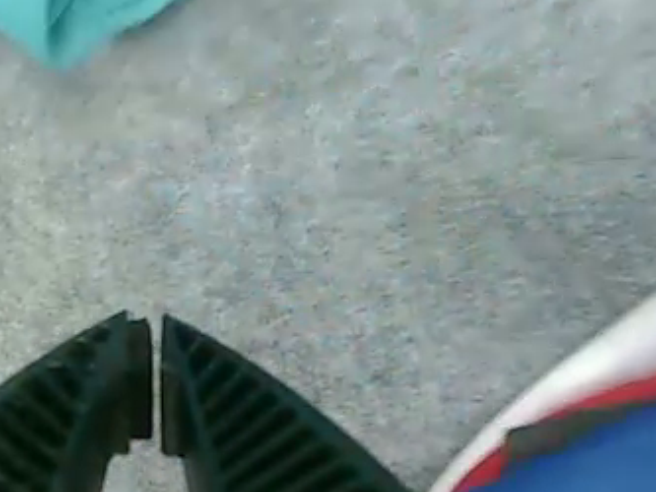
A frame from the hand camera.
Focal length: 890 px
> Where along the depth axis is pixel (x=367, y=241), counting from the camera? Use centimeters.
It's about 20 centimeters away.
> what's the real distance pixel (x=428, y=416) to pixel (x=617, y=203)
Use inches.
Just about 3 inches.
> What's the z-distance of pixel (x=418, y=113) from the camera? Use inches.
That's 7 inches.
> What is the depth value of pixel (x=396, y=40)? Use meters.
0.18 meters, roughly.
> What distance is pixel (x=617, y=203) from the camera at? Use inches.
That's 8 inches.
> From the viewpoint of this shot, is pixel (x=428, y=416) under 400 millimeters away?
yes
